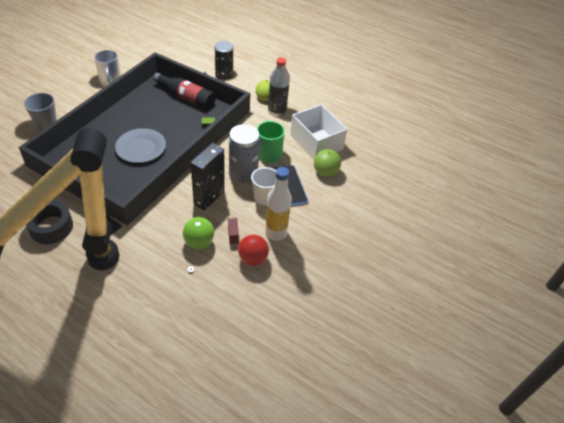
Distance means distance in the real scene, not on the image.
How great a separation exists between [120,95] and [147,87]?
0.350 feet

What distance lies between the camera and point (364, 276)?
4.511 feet

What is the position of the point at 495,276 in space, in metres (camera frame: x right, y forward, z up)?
(0.544, 1.407, -0.165)

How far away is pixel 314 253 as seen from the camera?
141.0 centimetres

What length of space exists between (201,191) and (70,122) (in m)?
0.519

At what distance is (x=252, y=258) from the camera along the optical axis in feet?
4.335

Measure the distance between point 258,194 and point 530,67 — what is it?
124.5cm

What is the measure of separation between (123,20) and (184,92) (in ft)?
1.962

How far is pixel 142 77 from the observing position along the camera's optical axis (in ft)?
5.954

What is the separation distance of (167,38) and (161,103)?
1.330 feet

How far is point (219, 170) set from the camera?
1.443 metres

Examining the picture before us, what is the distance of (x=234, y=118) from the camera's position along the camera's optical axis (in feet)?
5.579

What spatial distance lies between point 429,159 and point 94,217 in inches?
40.13

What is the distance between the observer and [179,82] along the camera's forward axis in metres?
1.752

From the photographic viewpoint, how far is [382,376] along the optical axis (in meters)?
1.201

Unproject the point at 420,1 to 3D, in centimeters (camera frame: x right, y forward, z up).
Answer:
(59.2, 233.9, 90.1)

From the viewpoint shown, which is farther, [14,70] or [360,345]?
[14,70]

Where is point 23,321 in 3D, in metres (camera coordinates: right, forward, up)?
(-0.604, 1.214, -0.257)

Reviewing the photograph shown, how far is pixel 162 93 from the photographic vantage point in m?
1.801
